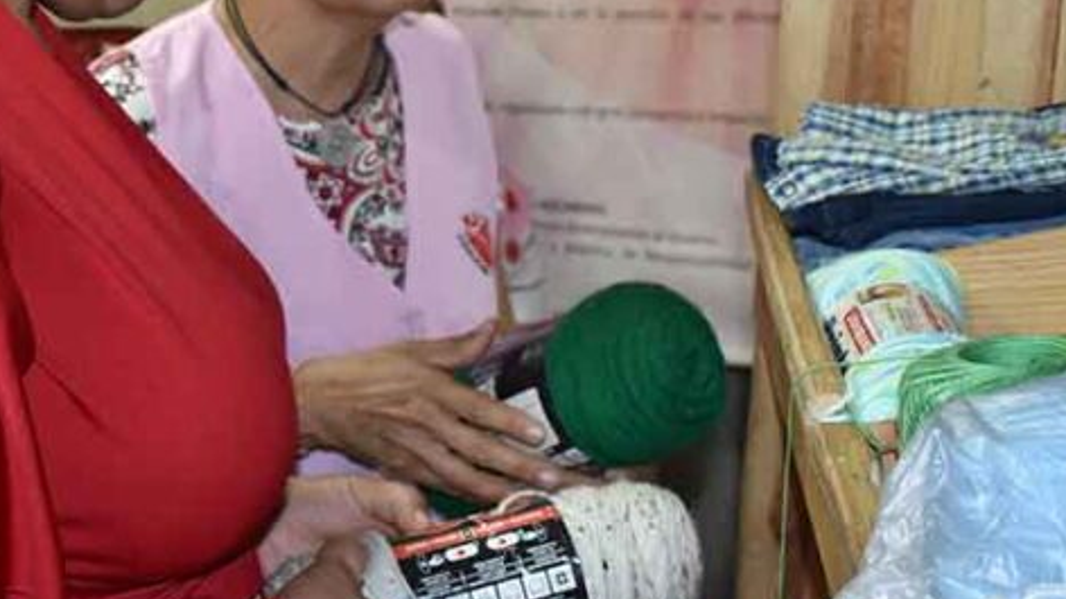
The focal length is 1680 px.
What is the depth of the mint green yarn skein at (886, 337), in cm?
97.0
